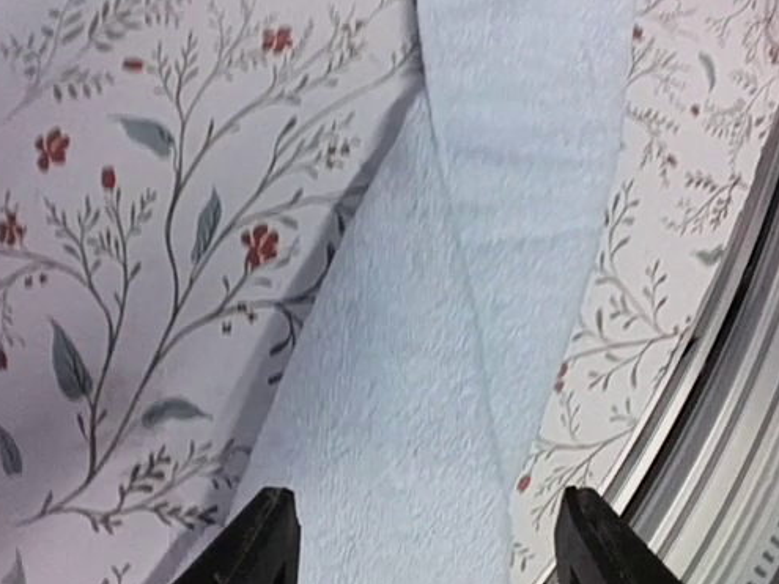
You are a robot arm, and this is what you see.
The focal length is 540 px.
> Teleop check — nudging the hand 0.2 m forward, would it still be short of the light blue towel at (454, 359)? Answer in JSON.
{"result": false}
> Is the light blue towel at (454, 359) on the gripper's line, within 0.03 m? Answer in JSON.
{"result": false}
